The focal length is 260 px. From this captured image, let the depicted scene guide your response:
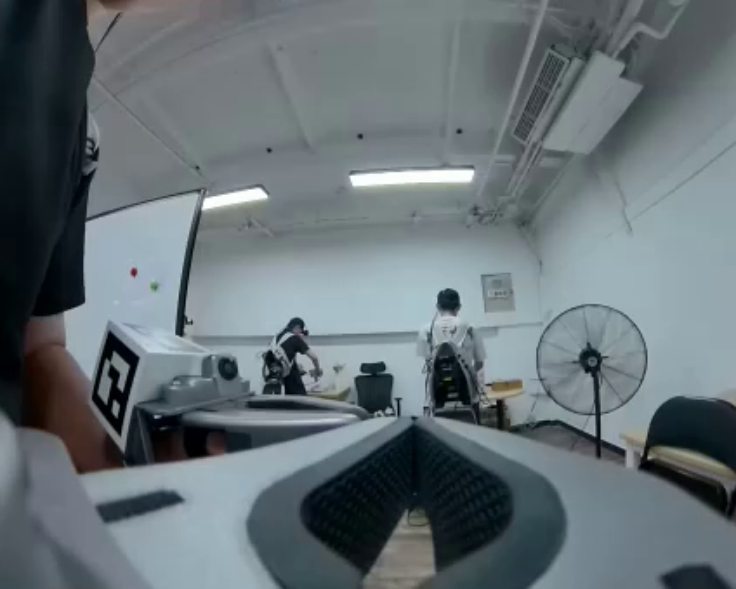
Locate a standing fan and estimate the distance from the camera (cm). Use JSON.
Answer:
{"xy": [589, 358], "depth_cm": 136.8}

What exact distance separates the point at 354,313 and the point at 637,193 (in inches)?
143.20

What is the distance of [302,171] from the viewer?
315.6 centimetres

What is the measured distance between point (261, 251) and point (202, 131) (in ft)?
6.989

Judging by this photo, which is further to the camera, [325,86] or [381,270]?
[381,270]

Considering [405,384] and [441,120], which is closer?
[441,120]

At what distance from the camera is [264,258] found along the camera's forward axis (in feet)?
14.171

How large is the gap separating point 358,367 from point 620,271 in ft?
11.201

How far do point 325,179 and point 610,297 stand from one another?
141.21 inches

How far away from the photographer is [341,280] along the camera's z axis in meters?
3.998

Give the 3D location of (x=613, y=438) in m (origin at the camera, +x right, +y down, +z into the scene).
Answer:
(2.418, 1.500, 1.742)

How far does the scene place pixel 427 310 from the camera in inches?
145.41

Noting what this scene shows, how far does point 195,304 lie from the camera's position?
442.2cm

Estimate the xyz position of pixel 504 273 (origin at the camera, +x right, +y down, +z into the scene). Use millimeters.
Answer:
(2024, -318, 3568)

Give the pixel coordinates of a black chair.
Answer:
[696, 447]

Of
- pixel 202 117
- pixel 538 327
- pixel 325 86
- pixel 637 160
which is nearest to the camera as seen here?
pixel 637 160

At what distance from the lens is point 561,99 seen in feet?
4.593

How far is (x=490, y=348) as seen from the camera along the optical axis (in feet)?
11.231

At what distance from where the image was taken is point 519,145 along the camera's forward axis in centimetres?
240.7
